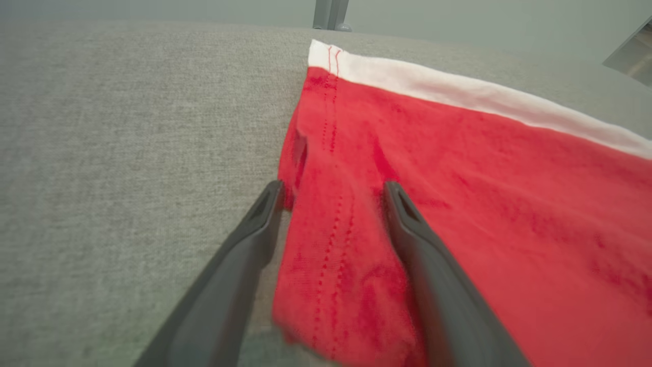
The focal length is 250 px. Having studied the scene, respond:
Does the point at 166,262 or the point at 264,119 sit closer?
the point at 166,262

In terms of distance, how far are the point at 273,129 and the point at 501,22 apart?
715 mm

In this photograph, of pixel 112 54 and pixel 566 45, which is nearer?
pixel 112 54

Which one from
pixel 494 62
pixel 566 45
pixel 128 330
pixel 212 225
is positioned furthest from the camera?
pixel 566 45

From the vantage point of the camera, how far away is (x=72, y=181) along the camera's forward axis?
0.09 metres

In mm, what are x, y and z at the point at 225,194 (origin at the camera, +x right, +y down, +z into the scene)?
(-40, 9, 100)

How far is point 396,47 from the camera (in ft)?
0.71

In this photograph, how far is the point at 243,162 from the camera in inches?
4.34

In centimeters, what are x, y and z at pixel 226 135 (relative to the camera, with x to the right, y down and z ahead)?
(-4.8, -1.8, 11.8)

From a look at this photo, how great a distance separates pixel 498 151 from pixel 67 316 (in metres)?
0.19

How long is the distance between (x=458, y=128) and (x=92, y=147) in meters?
0.18

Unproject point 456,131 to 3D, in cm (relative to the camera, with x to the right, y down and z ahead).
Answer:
(7.3, -2.3, 13.9)

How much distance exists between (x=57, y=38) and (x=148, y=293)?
181 mm

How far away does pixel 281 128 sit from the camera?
12.7cm

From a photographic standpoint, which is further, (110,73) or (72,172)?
(110,73)

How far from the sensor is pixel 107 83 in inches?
4.96

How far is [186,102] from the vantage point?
0.13 m

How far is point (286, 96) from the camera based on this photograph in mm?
143

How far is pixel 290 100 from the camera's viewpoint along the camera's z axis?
142mm

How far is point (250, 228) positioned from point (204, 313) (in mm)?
27

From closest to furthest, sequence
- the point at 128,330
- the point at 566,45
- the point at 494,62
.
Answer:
the point at 128,330 < the point at 494,62 < the point at 566,45

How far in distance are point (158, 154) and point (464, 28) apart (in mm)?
695

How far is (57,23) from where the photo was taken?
0.511ft
